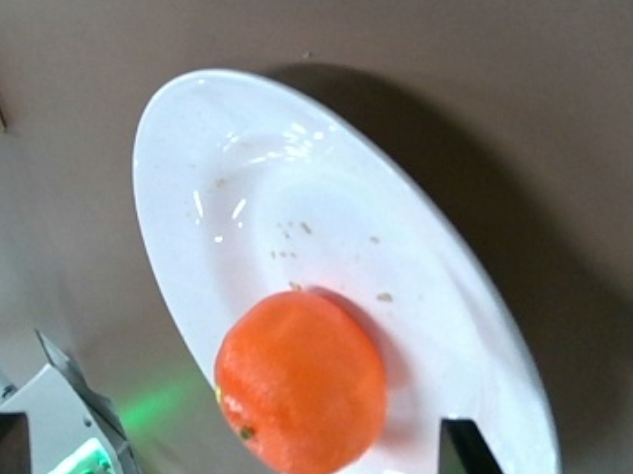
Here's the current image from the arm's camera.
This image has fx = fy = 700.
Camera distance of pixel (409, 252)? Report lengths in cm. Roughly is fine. About 24 centimeters from the camera.
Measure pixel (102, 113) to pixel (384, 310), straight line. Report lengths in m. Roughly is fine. That's roughly 0.22 meters.
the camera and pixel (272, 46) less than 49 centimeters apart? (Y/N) Y
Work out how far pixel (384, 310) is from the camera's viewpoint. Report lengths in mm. It's roughly 268 millimeters from the lens.
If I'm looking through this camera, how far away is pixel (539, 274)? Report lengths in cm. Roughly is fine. 21 centimeters.
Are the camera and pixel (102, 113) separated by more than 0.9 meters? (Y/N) N
